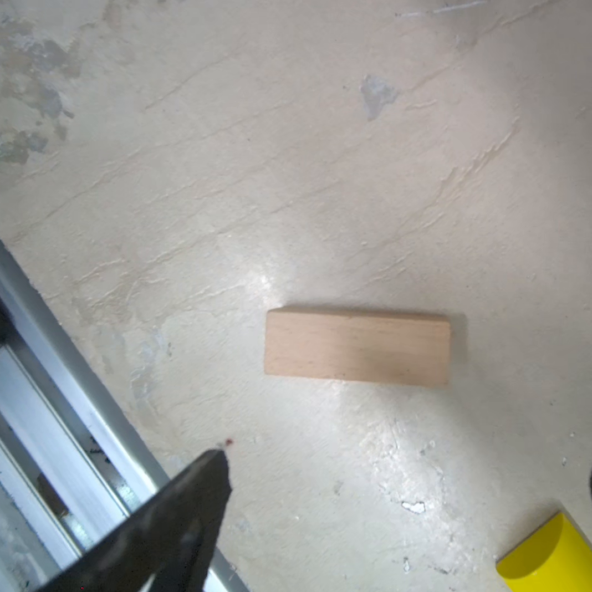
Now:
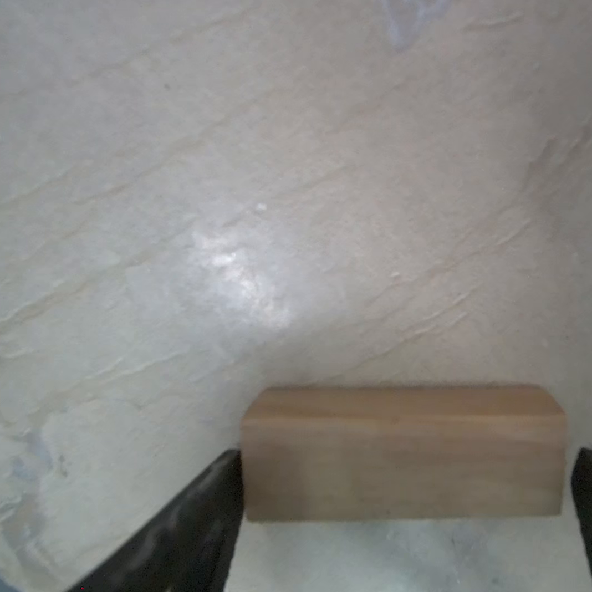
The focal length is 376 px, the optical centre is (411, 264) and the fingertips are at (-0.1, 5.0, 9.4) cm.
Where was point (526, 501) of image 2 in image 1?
[427, 374]
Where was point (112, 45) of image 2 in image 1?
[224, 119]
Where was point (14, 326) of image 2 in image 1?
[156, 265]
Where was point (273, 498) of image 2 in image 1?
[280, 360]
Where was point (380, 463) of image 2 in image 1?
[340, 343]
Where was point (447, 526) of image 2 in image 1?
[382, 388]
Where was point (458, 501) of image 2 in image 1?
[386, 370]
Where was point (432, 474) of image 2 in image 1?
[369, 349]
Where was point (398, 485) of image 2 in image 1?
[349, 354]
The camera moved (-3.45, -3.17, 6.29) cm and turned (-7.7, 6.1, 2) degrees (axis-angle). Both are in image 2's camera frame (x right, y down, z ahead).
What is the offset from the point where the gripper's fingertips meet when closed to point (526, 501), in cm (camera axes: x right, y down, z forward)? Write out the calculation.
Same point in image 1: (427, 374)
Lens distortion: small
Without the rotation = (427, 374) rotated by (7.7, -6.1, -2) degrees = (390, 321)
Parallax in y = 321 - 501 = -180 px
Pixels from centre = 321 - 264 = 57 px
Depth = (focal length · move down - pixels from centre · move ahead) / parallax = (376 · (-3.17) - 57 · 6.29) / (-180) = (-1191.92 - 358.53) / (-180) = -1550.45 / (-180) = 8.6 cm
Right of the camera ≈ 2.6 cm
Down from the camera ≈ 5.1 cm
Offset = (right, down, depth) - fingertips = (2.6, 5.1, 8.6) - (-0.1, 5.0, 9.4) = (2.7, 0.1, -0.8) cm
Is that point where the fingertips would close? maybe
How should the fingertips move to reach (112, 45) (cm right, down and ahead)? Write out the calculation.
Same point in image 1: (224, 119)
Lens distortion: small, but non-square pixels can throw off triangulation
Depth by eye ≈ 8.6 cm
Right of the camera ≈ -6.9 cm
Down from the camera ≈ -4.7 cm
Offset = (right, down, depth) - fingertips = (-6.9, -4.7, 8.6) - (-0.1, 5.0, 9.4) = (-6.8, -9.7, -0.8) cm
Is that point where the fingertips would close? no
